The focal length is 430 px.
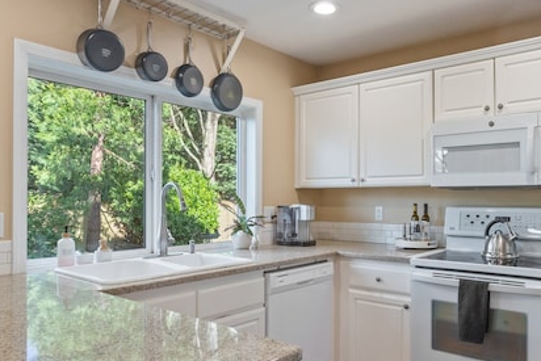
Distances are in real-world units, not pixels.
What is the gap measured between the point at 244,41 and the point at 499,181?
1896 millimetres

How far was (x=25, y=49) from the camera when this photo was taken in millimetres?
2025

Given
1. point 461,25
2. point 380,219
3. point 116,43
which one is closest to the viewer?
point 116,43

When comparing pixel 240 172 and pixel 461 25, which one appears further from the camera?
pixel 240 172

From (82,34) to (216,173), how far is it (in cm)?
122

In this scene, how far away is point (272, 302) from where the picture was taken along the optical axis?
232 cm

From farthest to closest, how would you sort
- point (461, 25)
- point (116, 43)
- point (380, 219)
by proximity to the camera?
point (380, 219) > point (461, 25) > point (116, 43)

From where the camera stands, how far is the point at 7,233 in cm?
196

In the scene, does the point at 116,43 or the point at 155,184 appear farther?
the point at 155,184

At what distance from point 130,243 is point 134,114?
768 millimetres

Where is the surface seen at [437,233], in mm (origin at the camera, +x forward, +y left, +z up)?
(2870, -1166, -365)

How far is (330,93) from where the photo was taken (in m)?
3.18

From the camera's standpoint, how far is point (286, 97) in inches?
132

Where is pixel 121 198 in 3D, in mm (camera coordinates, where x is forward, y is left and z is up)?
(2579, 853, -110)

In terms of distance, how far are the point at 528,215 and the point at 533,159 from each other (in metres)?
0.41

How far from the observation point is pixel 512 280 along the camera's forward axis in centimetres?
195

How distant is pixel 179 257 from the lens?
2504 millimetres

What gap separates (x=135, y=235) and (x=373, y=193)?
1.72 metres

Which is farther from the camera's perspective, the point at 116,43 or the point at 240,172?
the point at 240,172

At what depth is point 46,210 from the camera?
229 cm

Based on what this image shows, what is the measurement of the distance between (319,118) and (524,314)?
1.92 metres

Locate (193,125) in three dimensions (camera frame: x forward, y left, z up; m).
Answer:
(2.98, 0.51, 0.37)

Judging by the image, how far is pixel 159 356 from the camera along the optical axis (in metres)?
0.90
